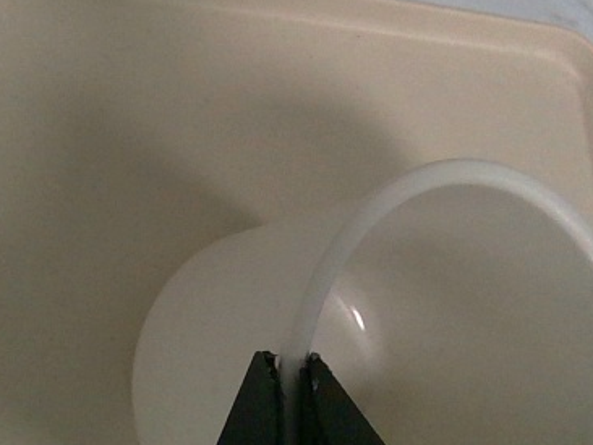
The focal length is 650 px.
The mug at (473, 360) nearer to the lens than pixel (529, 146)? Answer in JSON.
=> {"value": true}
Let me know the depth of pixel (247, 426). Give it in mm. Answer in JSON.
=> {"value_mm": 82}
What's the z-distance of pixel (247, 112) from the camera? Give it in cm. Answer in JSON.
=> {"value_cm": 21}
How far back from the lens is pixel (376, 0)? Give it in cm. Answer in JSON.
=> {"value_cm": 24}
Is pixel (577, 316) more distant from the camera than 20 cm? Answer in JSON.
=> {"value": false}
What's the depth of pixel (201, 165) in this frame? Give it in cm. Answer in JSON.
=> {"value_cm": 20}
